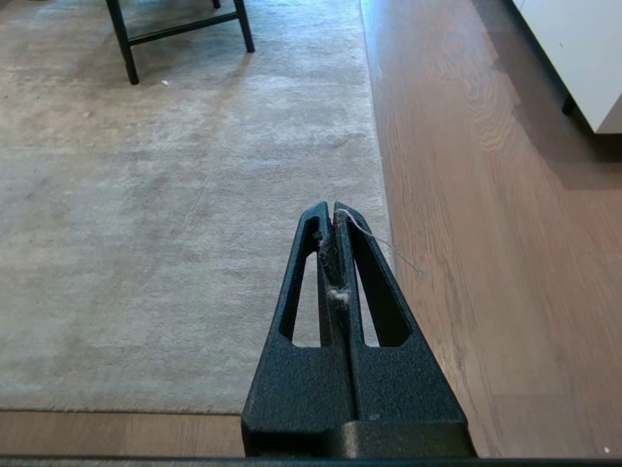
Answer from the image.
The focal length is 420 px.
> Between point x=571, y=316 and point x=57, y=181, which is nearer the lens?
point x=571, y=316
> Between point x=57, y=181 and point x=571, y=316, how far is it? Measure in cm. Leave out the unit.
123.3
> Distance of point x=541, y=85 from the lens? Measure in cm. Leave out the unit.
129.4
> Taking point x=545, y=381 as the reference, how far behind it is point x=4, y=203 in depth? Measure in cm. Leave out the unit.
25.7
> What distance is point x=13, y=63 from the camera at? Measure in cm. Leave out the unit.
139.5
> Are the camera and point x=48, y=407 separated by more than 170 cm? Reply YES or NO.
NO
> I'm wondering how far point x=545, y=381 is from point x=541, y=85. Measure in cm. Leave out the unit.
94.1
